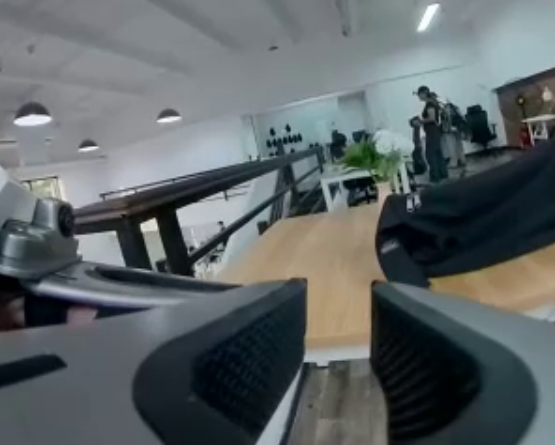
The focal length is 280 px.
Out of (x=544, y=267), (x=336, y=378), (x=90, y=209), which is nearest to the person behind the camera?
(x=544, y=267)

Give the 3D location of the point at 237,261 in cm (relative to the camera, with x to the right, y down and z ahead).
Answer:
(-12.1, 11.9, 88.2)

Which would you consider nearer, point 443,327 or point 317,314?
point 443,327

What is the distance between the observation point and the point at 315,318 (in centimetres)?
48.8

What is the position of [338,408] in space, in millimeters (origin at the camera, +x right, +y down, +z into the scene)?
(219, 780, 1119)

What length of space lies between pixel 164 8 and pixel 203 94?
2.12 meters

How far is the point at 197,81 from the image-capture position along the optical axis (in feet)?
17.50

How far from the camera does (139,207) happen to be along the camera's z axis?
733 millimetres

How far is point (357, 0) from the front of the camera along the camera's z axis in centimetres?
376.4

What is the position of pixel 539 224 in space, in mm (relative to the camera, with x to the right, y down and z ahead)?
(470, 33, 396)

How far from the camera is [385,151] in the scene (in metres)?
0.73

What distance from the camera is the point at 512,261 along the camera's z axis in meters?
0.41

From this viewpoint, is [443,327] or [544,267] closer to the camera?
[443,327]

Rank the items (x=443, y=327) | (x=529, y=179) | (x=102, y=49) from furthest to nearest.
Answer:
1. (x=102, y=49)
2. (x=529, y=179)
3. (x=443, y=327)

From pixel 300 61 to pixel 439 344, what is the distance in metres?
5.76

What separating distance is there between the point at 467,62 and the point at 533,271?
230.15 inches

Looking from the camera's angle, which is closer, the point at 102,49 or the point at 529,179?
the point at 529,179

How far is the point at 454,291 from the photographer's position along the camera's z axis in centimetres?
41.2

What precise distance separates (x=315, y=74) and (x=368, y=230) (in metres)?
4.95

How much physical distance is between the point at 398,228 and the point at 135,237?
0.62 meters

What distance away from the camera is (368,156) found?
77.6 centimetres

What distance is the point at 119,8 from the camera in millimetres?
3089

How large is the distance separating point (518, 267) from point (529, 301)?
0.303ft
